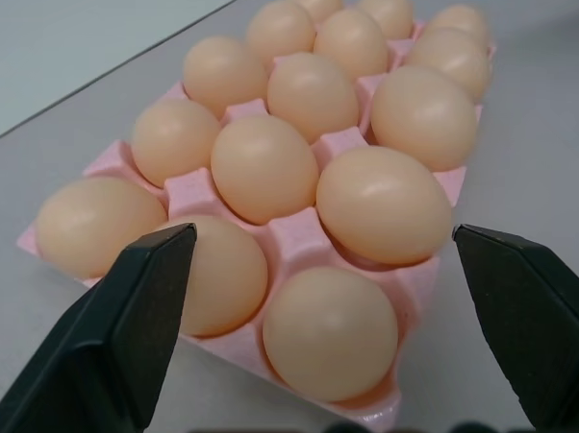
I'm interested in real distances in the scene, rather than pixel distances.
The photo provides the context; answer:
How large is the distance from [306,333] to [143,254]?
46mm

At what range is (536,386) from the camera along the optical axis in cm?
6.9

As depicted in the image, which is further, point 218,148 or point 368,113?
point 368,113

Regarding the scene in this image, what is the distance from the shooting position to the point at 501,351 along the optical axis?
0.080m

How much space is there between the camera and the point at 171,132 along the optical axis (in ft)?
0.458

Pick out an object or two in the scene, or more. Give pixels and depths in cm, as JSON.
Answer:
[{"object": "corner egg", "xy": [328, 331], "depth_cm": 9.7}]

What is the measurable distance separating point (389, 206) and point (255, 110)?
2.96 inches

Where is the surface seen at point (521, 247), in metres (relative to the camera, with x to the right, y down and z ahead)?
(0.047, 0.006, 0.076)

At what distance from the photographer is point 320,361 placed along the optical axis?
3.78 inches

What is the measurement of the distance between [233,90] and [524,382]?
0.146 metres

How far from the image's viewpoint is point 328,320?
98 millimetres

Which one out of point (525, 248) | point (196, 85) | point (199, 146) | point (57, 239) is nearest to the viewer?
point (525, 248)

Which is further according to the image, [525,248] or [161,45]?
[161,45]

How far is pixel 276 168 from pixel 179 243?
0.165 ft

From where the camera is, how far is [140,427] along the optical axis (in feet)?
0.220

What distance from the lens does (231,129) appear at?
133 millimetres

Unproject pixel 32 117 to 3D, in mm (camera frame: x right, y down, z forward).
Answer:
(-149, -58, 217)

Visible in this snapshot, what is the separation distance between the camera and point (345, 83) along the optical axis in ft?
0.533
